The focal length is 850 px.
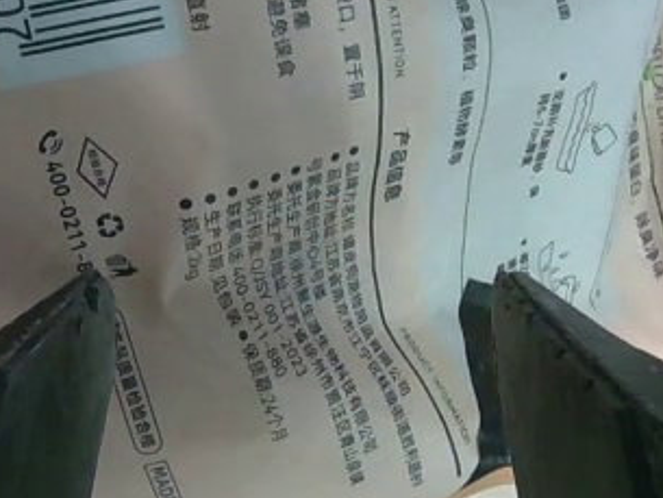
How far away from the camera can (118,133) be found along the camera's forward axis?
0.142 m

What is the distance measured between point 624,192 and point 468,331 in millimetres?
68

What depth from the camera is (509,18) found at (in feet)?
0.542

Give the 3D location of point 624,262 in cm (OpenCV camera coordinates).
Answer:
(8.2, 0.3, 24.2)

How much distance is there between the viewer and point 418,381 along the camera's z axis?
186 millimetres

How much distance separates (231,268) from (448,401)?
0.202 ft

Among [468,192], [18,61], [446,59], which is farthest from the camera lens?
[468,192]

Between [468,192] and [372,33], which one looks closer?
[372,33]

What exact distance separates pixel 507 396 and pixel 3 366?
0.080m

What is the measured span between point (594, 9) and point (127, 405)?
0.123 m

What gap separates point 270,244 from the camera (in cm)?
16.2

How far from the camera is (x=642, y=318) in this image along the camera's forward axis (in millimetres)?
248

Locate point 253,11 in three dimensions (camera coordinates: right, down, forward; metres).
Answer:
(-0.013, -0.040, 0.141)

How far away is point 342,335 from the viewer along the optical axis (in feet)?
0.579

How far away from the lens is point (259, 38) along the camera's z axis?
0.469 feet

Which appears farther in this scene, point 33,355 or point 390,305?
point 390,305

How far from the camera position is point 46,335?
11.3 centimetres

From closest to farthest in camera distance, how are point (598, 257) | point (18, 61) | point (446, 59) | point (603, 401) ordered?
point (603, 401) < point (18, 61) < point (446, 59) < point (598, 257)

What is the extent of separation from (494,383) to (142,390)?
0.085 meters

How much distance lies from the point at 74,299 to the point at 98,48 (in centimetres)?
4.1

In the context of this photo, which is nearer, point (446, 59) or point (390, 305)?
point (446, 59)

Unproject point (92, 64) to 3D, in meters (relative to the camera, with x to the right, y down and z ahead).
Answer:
(-0.039, -0.030, 0.137)

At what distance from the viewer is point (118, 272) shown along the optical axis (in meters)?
0.152
